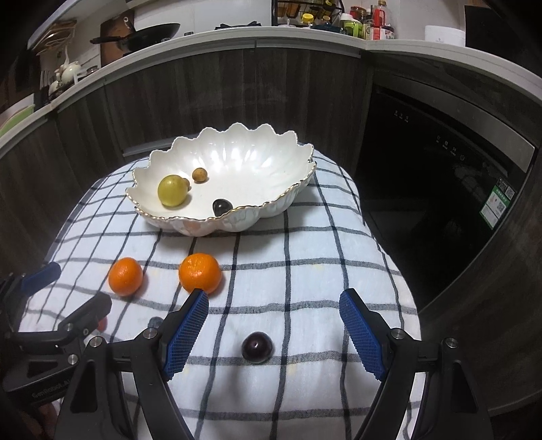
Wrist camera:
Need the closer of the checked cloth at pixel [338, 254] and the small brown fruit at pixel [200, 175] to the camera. The checked cloth
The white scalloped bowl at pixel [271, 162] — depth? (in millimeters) Approximately 361 mm
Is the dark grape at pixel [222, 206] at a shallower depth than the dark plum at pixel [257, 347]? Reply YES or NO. NO
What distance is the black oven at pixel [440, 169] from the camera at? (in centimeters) Approximately 33.6 cm
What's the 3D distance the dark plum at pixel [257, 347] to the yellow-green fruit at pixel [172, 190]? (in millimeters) Approximately 238 mm
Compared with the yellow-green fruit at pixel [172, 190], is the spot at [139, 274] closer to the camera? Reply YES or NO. YES
